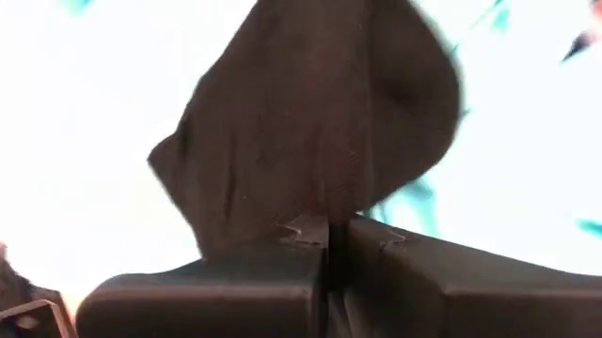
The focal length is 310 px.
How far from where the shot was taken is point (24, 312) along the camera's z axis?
241 mm

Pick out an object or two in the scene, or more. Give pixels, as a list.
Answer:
- black cloth (320,123)

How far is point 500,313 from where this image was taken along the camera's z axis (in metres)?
0.037
